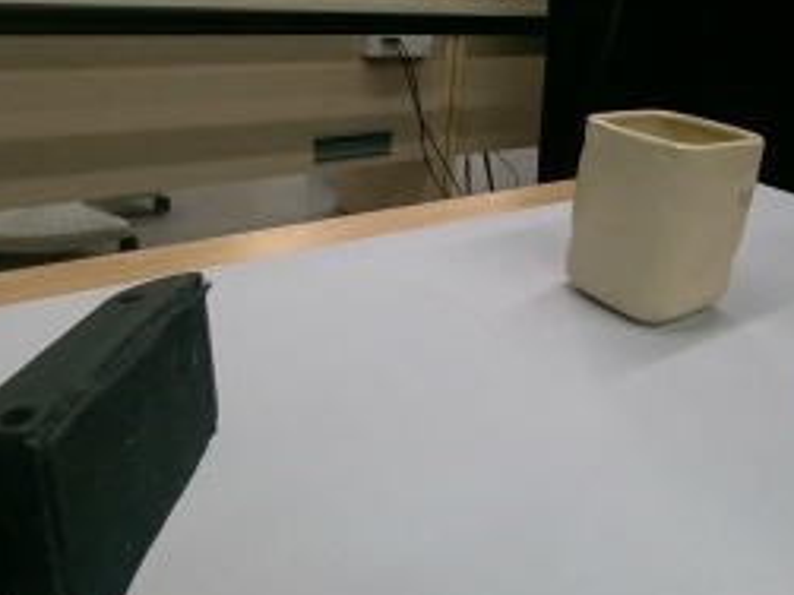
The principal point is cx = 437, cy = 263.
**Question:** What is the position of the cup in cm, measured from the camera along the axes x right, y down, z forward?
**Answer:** 11.9, -4.7, 35.8

